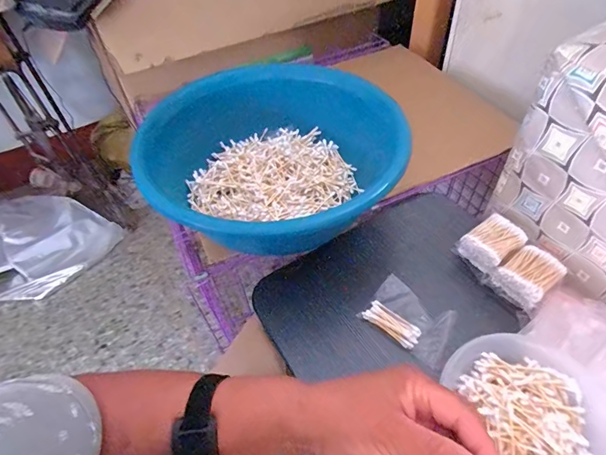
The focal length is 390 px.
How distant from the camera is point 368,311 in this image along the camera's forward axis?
53.0 cm

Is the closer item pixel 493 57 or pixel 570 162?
pixel 570 162

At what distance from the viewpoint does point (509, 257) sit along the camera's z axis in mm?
537

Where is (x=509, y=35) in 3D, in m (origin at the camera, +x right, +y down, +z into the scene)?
(0.409, -0.381, 0.761)

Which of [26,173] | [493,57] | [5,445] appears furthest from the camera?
[26,173]

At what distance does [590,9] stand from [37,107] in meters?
1.25

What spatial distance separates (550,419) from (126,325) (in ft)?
3.35

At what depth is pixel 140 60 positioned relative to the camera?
0.80 meters

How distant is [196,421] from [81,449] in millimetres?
78

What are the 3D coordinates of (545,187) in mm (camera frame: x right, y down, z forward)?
(323, -53, 510)

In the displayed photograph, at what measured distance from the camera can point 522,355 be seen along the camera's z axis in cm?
44.2

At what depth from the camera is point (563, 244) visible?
1.725 ft

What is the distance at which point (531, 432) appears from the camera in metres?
0.38

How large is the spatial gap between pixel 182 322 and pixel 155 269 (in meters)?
0.19

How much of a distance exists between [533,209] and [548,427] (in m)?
0.29

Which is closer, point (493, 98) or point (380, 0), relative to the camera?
point (493, 98)

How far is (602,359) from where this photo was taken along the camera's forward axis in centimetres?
42.3

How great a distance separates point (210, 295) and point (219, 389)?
842mm

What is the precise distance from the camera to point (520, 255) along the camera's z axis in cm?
53.7

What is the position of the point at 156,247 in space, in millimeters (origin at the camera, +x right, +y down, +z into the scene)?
(-459, 61, 1213)

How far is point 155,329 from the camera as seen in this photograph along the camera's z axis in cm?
108.0

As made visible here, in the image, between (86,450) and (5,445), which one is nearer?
(5,445)

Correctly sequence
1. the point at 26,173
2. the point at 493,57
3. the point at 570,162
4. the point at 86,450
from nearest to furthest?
1. the point at 86,450
2. the point at 570,162
3. the point at 493,57
4. the point at 26,173
